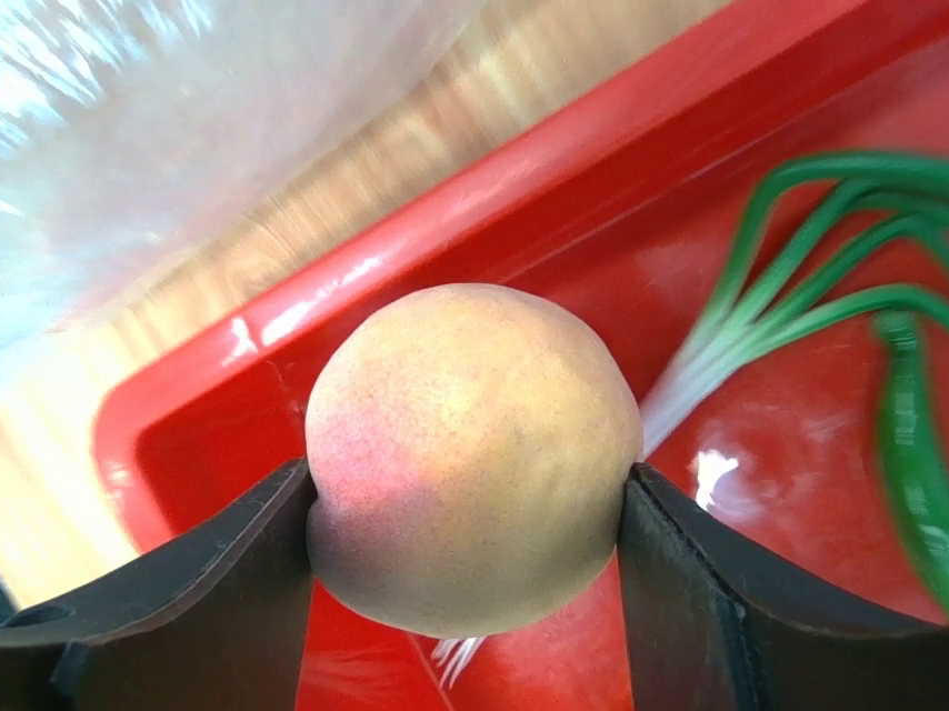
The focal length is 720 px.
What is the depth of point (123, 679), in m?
0.066
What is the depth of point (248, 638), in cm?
10.3
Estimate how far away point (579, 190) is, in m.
0.165
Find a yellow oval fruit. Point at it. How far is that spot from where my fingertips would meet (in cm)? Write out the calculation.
Where the fingertips would meet: pixel (458, 480), depth ≈ 14.9 cm
Yellow oval fruit: pixel (473, 431), depth ≈ 11.8 cm
Ahead = object depth - fingertip depth = 11.8 - 14.9 = -3.1 cm
Right of the fingertips ≈ 0.3 cm
Down from the fingertips ≈ -1.2 cm
Distance = √(ahead² + right² + down²) = √((-3.1)² + 0.3² + (-1.2)²) = 3.3 cm
